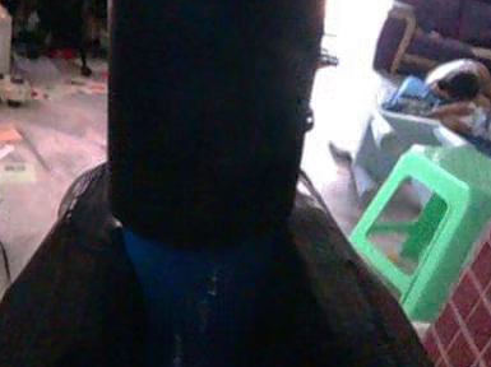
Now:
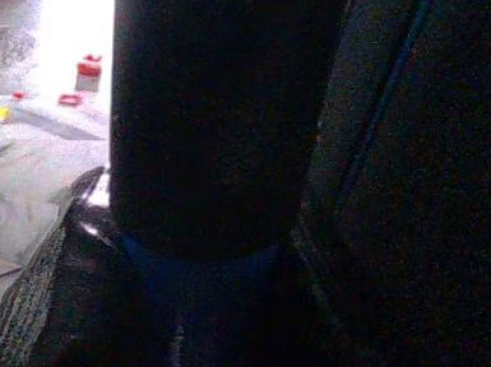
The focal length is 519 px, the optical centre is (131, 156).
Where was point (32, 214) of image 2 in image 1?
hidden
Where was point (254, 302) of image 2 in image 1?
on the gripper
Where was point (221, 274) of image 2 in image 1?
on the gripper
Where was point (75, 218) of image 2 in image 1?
on the gripper
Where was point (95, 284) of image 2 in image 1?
on the gripper
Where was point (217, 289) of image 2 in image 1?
on the gripper
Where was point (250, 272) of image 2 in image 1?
on the gripper
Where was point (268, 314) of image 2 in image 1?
on the gripper
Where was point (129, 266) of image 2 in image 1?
on the gripper
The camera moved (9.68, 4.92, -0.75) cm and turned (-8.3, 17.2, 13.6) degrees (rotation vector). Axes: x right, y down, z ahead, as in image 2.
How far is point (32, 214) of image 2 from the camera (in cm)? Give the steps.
In image 1: hidden, so can't triangulate
Depth: about 131.3 cm
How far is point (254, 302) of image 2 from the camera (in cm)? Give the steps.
In image 1: it moves with the camera, so can't triangulate
Depth: about 6.8 cm
